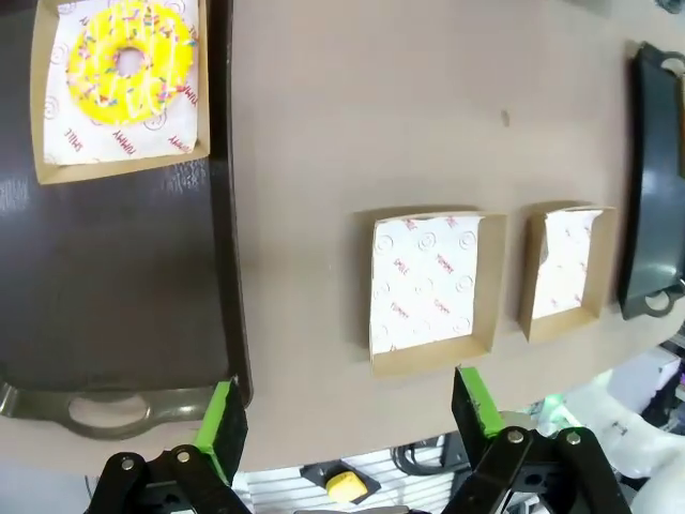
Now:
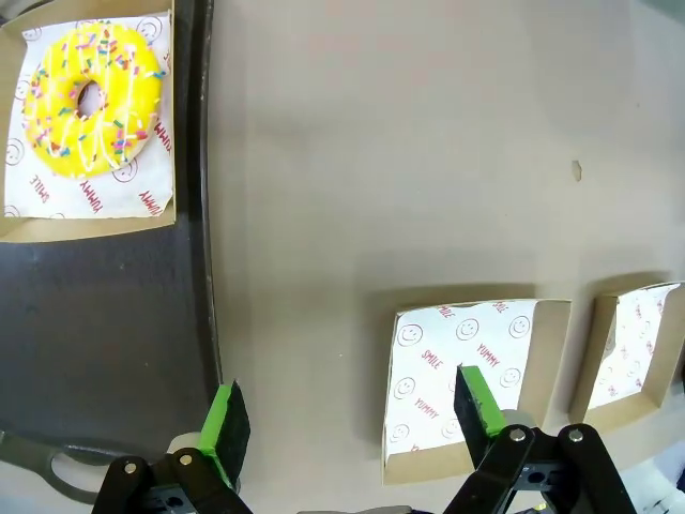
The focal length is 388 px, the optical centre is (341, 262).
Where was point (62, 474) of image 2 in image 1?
[80, 417]
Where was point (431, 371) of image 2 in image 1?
[401, 276]
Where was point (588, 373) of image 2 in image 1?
[529, 281]
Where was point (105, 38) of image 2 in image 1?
[148, 12]
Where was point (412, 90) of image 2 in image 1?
[377, 59]
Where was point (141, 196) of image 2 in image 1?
[170, 140]
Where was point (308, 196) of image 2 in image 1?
[302, 138]
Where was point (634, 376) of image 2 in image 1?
[572, 291]
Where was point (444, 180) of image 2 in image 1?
[403, 125]
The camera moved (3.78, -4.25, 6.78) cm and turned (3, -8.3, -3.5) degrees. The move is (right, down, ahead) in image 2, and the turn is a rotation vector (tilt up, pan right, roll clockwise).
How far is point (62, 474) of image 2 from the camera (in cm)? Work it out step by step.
Match in image 1: (80, 417)
Lens distortion: too large to triangulate
Depth ~ 24.3 cm
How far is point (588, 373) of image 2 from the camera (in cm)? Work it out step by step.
Match in image 1: (529, 281)
Lens distortion: too large to triangulate
Depth ~ 27.9 cm
